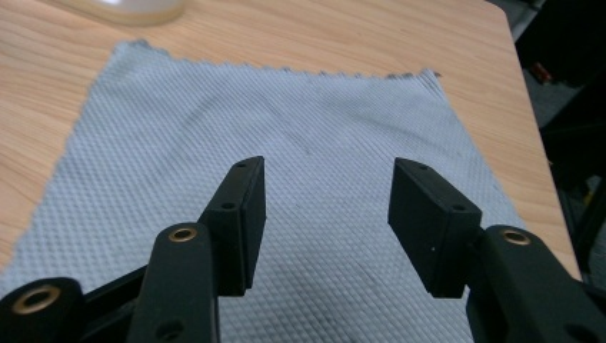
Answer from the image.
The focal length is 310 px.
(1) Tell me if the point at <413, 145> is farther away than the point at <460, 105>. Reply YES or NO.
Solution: NO
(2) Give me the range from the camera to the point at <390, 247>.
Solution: Close to 5.8 in.
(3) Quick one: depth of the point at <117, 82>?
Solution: The camera is 7.2 in from the point at <117, 82>.
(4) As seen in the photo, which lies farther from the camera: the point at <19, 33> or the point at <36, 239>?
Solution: The point at <19, 33>, it's more distant.
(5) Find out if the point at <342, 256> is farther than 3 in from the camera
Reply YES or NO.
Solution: YES
